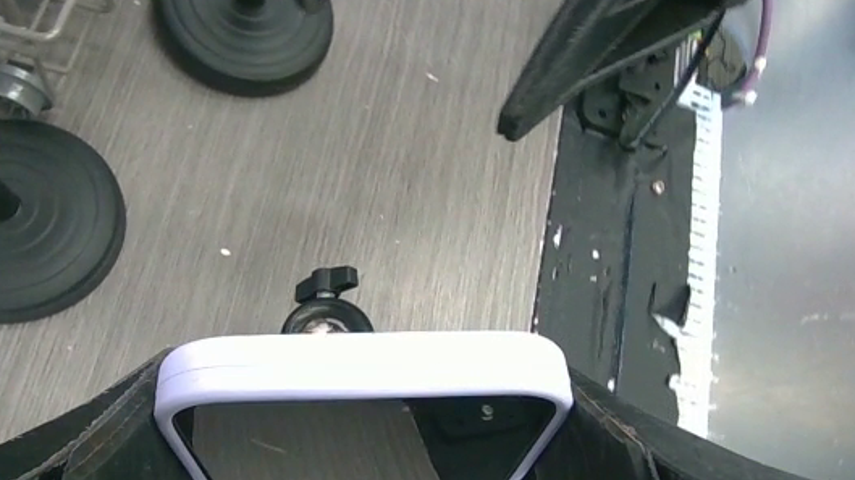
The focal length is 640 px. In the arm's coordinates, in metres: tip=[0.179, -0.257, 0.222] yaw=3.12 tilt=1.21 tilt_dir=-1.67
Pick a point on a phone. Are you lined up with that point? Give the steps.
Phone: at (338, 448)
Where the gripper would land, going straight down: (363, 367)
Offset right in the picture ≈ -0.009 m
Offset up in the picture ≈ -0.020 m
Picture right, in the arm's axes = (cos(yaw), sin(yaw)) = (cos(3.12), sin(3.12)) = (-1.000, 0.022)
Picture up, in the arm's axes = (-sin(yaw), cos(yaw)) = (-0.022, -1.000)
Move = offset right × picture right + offset up × picture up = -0.009 × (-1.000, 0.022) + (-0.020) × (-0.022, -1.000) = (0.009, 0.020) m
Goal = tip + move = (0.179, -0.257) + (0.009, 0.020) = (0.188, -0.237) m
Length of the move = √(0.009² + 0.020²) = 0.022 m
Lined up (within 0.02 m)? 0.022 ≥ 0.02, so no
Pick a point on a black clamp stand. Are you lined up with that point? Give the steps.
Black clamp stand: at (8, 209)
Where the gripper would land, going straight down: (363, 367)
Offset right in the picture ≈ -0.147 m
Offset up in the picture ≈ 0.108 m
Picture right, in the arm's axes = (cos(yaw), sin(yaw)) = (cos(3.12), sin(3.12)) = (-1.000, 0.022)
Picture up, in the arm's axes = (-sin(yaw), cos(yaw)) = (-0.022, -1.000)
Move = offset right × picture right + offset up × picture up = -0.147 × (-1.000, 0.022) + 0.108 × (-0.022, -1.000) = (0.145, -0.111) m
Goal = tip + move = (0.179, -0.257) + (0.145, -0.111) = (0.324, -0.368) m
Length of the move = √(0.145² + (-0.111)²) = 0.183 m
Lined up (within 0.02 m)? 0.183 ≥ 0.02, so no
